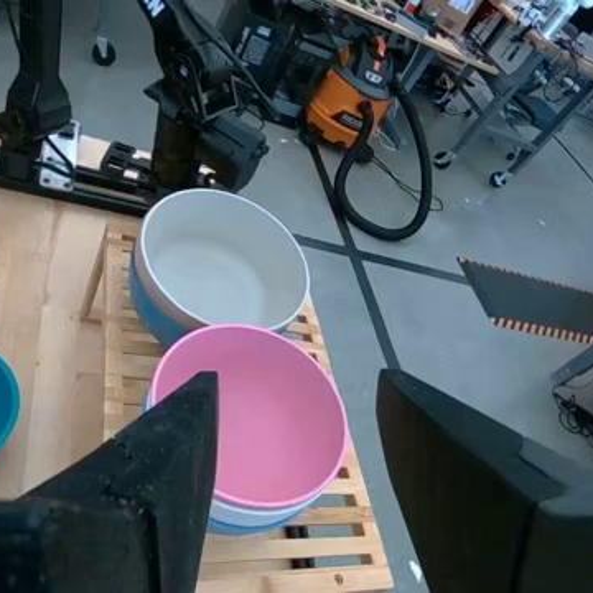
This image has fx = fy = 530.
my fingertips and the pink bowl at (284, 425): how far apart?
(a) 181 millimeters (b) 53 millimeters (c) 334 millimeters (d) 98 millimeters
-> c
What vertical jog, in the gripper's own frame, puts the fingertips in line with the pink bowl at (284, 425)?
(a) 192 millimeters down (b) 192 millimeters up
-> a
